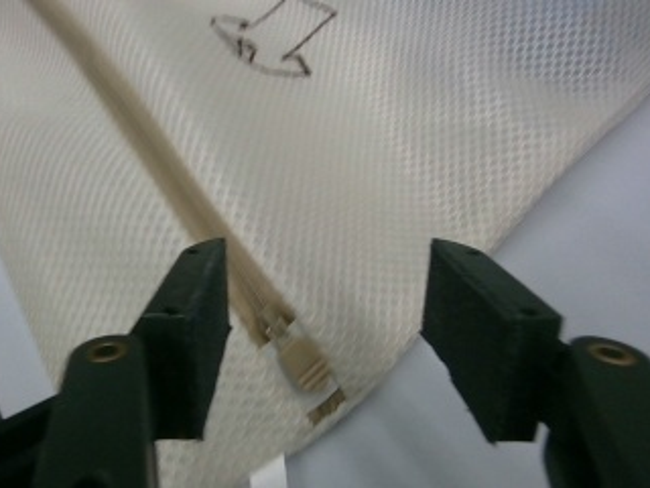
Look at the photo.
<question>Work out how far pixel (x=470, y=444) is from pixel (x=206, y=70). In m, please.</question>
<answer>0.173 m or so.</answer>
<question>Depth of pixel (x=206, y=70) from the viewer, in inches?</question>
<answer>Its depth is about 7.4 in.</answer>
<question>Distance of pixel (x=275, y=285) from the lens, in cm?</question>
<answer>Roughly 14.1 cm.</answer>
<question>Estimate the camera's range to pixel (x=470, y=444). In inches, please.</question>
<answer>Somewhere near 5.3 in.</answer>
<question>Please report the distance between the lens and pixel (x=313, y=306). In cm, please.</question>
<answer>The camera is 14.3 cm from pixel (x=313, y=306).</answer>
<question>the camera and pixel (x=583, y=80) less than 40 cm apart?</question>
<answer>Yes</answer>
